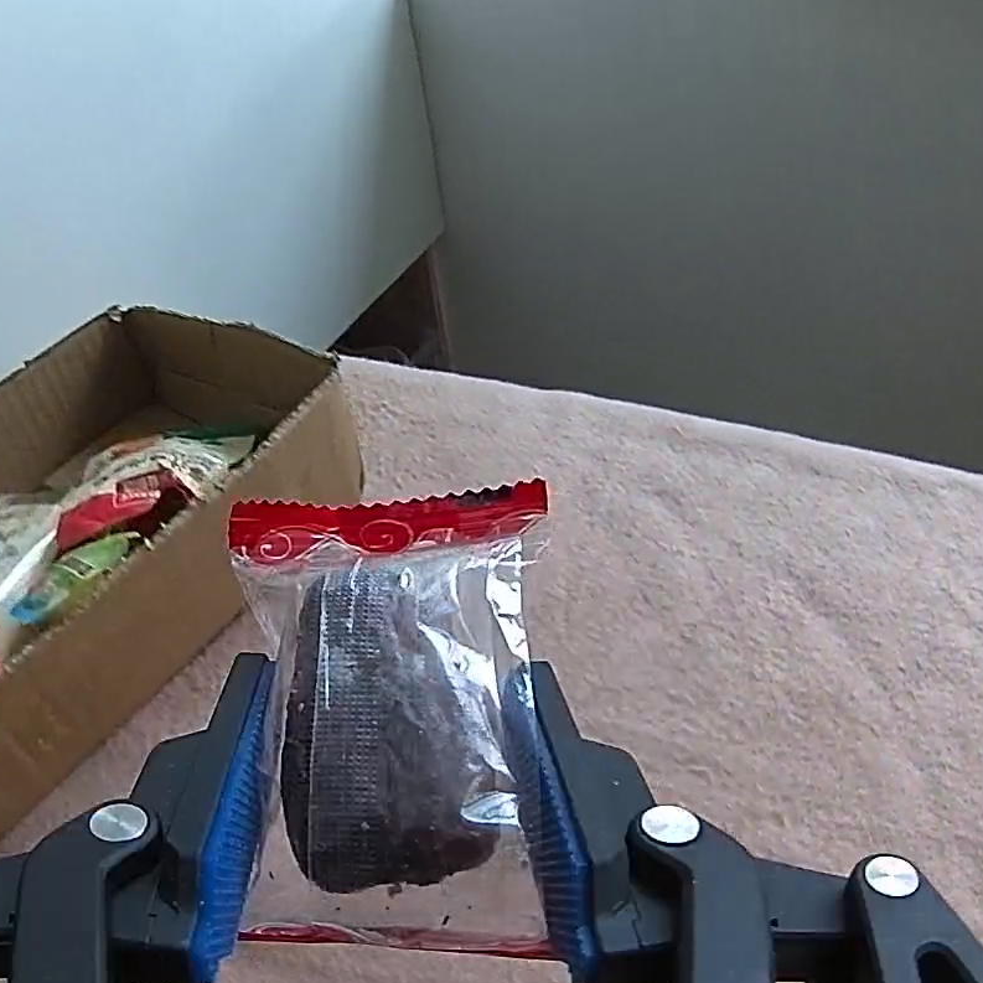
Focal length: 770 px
Question: distance from the dark snack at [382, 766] to the cardboard box at [141, 370] in cm? Number only.
Answer: 35.2

Question: How wide is the dark snack at [382, 766], for grasping purposes in cm? Number only.
Answer: 2.6

Question: Give me the range from the camera to the dark snack at [382, 766]. (Unit: cm) Number only.
Answer: 9.0

